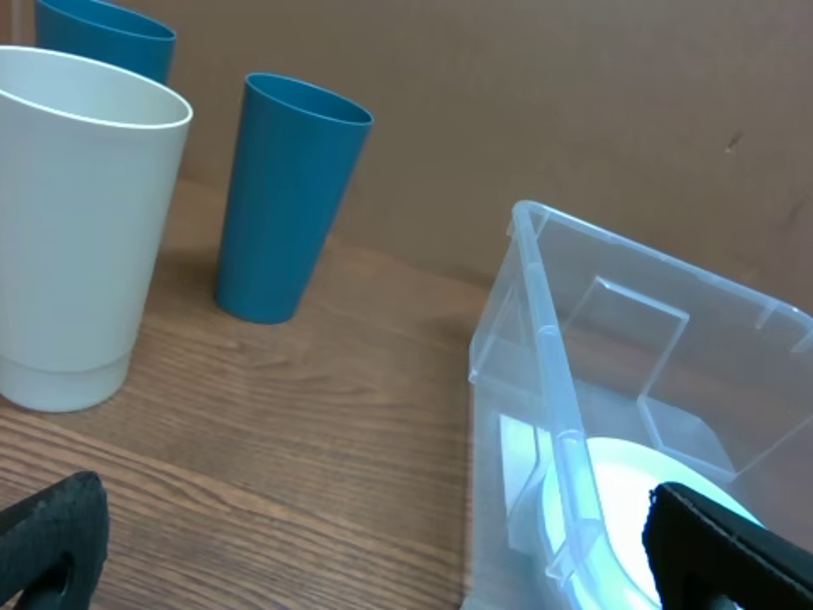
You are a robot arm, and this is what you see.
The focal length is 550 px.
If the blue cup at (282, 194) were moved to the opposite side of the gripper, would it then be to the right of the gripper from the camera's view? Yes.
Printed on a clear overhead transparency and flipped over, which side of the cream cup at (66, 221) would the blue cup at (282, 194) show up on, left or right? Left.
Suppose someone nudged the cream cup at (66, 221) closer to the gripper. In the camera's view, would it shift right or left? Right.
